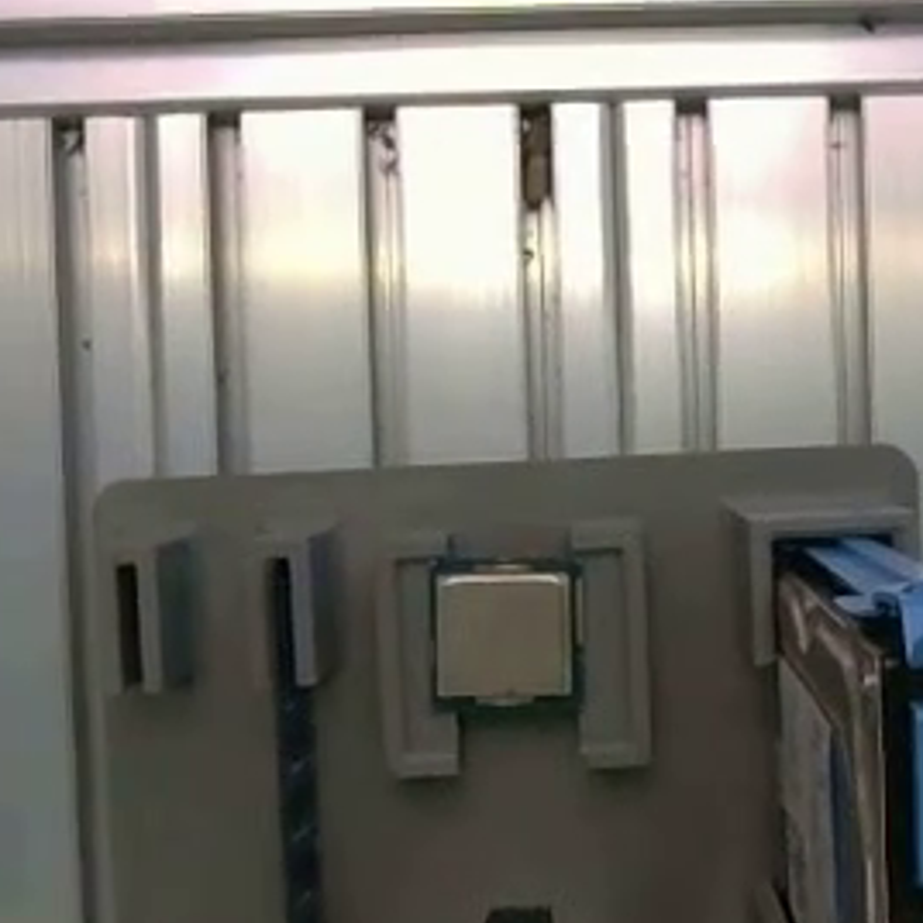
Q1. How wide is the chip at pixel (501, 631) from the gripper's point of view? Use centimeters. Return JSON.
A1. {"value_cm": 3}

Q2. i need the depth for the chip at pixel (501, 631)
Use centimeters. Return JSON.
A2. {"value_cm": 33}

